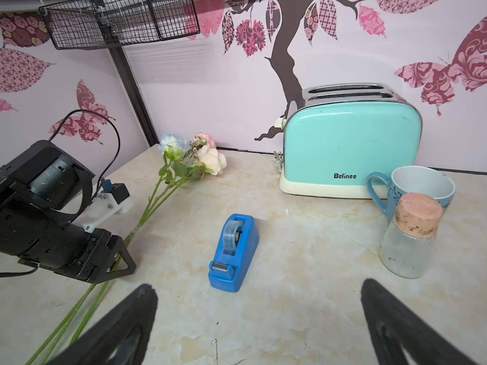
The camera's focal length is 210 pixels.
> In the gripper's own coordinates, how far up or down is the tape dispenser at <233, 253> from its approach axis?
down: 188 mm
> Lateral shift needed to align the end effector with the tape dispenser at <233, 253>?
left: 44 mm
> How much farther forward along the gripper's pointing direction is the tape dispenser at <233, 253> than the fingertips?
203 mm
